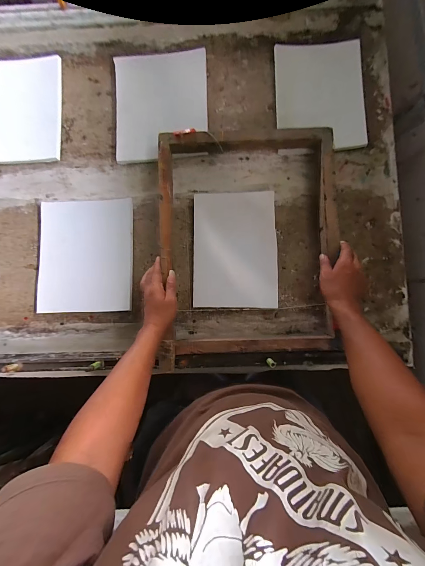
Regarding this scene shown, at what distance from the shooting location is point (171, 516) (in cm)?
23.5

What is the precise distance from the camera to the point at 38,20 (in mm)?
644

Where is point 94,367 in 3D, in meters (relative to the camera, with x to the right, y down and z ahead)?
(-0.245, 0.175, 0.549)

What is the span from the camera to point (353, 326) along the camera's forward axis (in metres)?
0.468

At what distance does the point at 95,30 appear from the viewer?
25.88 inches

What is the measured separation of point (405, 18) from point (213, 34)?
74.6 cm

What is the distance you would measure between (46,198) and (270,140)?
557mm

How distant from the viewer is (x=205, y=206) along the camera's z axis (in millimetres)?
603

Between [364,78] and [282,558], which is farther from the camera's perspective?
[364,78]

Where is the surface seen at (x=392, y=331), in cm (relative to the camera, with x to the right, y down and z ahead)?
(40.6, 10.9, 59.9)

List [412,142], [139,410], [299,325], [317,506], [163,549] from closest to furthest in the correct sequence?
1. [163,549]
2. [317,506]
3. [139,410]
4. [299,325]
5. [412,142]

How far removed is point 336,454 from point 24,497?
34.7 centimetres

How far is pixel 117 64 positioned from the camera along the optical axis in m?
0.636

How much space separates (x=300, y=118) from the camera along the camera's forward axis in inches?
24.35

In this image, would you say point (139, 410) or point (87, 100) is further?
point (87, 100)

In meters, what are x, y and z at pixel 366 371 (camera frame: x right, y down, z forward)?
(0.243, 0.140, 0.416)

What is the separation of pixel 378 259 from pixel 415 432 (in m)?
0.400

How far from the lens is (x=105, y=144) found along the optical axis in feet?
2.126

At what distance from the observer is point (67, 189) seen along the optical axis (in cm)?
65.0

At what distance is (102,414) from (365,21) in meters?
1.009

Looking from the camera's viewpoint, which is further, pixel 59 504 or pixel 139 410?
pixel 139 410

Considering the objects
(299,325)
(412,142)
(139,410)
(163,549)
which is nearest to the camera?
(163,549)

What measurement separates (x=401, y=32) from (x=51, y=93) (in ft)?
3.796
